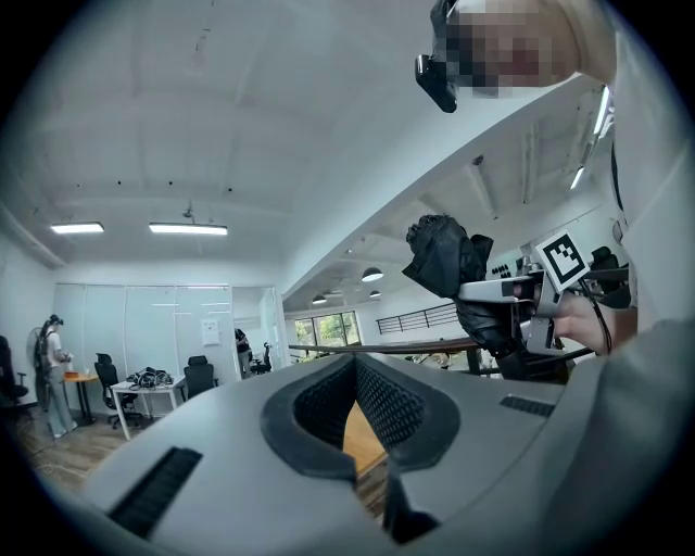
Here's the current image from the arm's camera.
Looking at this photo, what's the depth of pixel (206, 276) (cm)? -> 271.7 cm
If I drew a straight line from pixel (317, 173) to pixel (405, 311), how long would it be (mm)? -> 7234 mm
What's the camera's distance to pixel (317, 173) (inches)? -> 92.8 in
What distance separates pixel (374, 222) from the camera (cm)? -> 157.0 cm
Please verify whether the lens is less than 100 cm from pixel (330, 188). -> nope
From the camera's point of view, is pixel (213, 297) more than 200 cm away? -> yep
